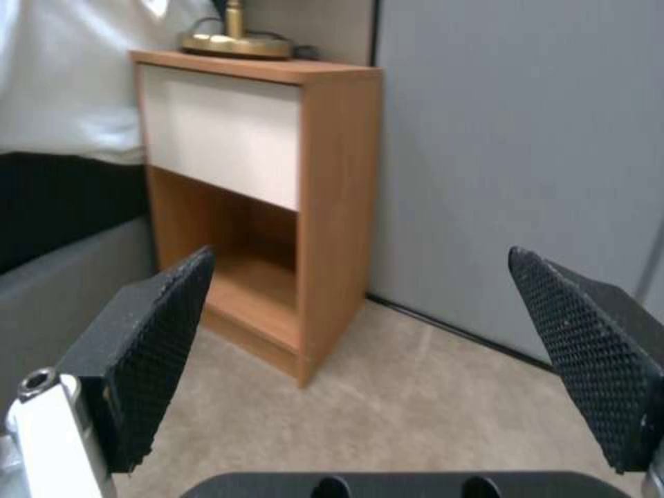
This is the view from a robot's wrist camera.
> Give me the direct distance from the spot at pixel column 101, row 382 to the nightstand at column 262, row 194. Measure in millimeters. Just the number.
511
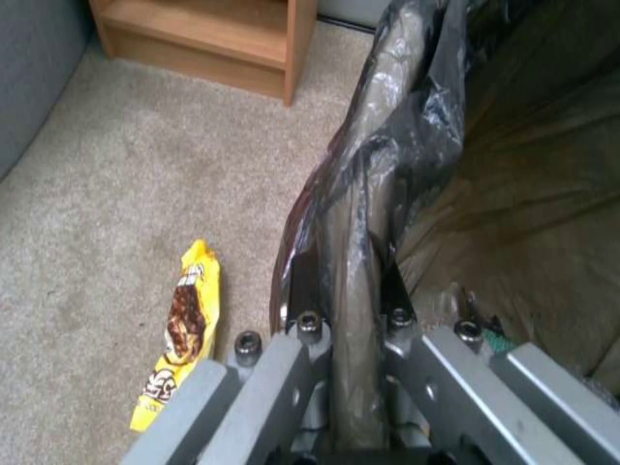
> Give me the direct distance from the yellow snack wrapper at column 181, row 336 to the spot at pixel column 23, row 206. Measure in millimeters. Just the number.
312
